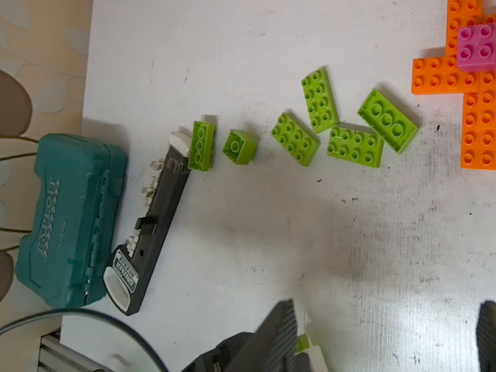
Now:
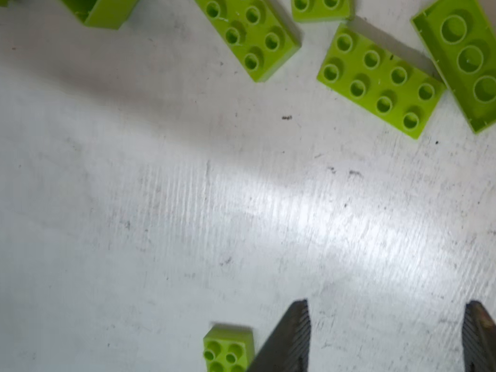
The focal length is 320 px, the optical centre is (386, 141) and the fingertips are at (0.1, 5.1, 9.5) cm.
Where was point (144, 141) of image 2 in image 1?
[260, 218]
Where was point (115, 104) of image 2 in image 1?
[248, 201]
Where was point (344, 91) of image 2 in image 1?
[337, 155]
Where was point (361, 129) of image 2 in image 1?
[352, 173]
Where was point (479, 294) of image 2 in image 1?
[436, 253]
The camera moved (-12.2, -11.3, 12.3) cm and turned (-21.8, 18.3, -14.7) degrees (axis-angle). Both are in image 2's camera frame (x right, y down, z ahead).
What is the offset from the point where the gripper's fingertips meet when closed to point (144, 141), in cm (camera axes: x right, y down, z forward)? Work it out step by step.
In image 1: (260, 218)
Lens distortion: small, but non-square pixels can throw off triangulation
Depth by eye ≈ 20.6 cm
Right of the camera = (x − centre x) × depth ÷ focal length = (144 − 386) × 20.6 ÷ 320 = -15.6 cm
Down from the camera = (y − centre y) × depth ÷ focal length = (141 − 141) × 20.6 ÷ 320 = 0.0 cm
Offset = (right, down, depth) − fingertips = (-15.6, 0.0, 20.6) − (0.1, 5.1, 9.5) = (-15.7, -5.1, 11.1) cm
Between the fingers? no
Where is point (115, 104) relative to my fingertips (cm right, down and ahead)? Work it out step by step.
In image 1: (248, 201)
Lens distortion: small, but non-square pixels can throw off triangulation
Depth by eye ≈ 20.4 cm
Right of the camera ≈ -17.4 cm
Down from the camera ≈ -2.2 cm
Offset = (right, down, depth) − fingertips = (-17.4, -2.2, 20.4) − (0.1, 5.1, 9.5) = (-17.5, -7.3, 10.9) cm
Between the fingers? no
